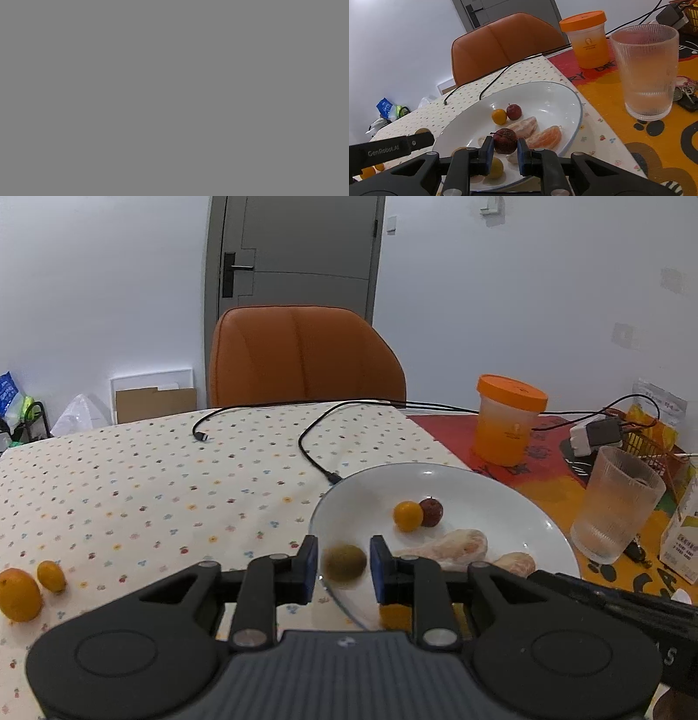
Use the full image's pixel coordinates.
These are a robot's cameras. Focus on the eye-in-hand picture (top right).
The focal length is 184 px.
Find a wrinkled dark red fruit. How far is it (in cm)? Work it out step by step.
Position in the image: (505, 140)
Endpoints: (505, 127), (505, 154)
Apparent span = 154 − 127 = 27 px
Real span ≈ 2.1 cm
Depth = focal length × real span ÷ apparent span = 184 × 2.1 ÷ 27 = 14.3 cm
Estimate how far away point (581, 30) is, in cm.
31.0
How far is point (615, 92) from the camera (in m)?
0.247
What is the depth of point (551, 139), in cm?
19.0
